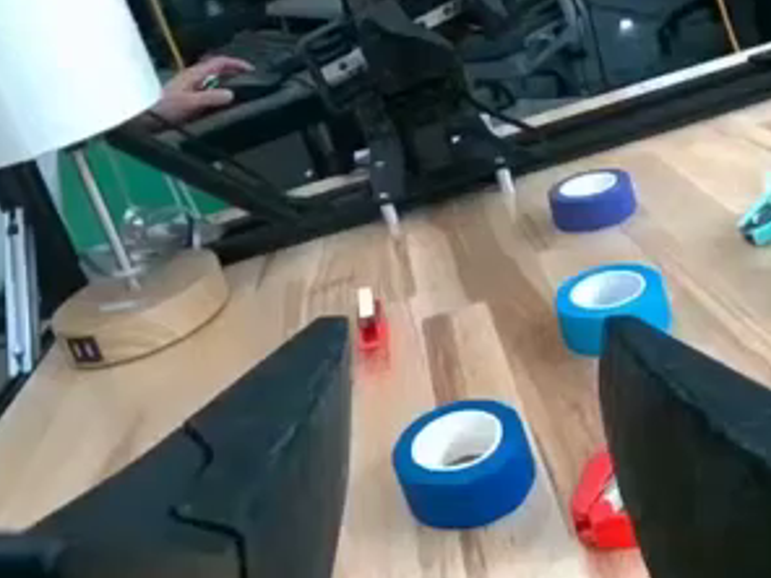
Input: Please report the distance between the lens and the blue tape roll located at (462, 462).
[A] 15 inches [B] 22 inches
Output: [A]
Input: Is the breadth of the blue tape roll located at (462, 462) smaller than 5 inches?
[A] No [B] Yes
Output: [B]
